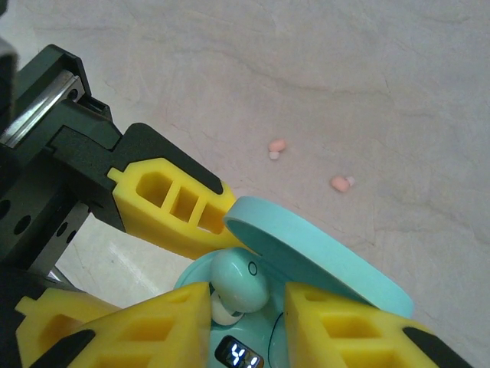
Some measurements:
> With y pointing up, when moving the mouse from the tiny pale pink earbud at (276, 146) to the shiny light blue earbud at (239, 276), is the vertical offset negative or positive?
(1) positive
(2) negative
(2) negative
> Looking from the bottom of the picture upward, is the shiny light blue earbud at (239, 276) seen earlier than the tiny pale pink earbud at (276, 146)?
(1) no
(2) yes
(2) yes
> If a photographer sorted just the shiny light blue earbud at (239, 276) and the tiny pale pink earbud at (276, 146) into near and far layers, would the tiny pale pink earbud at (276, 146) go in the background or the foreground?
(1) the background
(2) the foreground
(1) the background
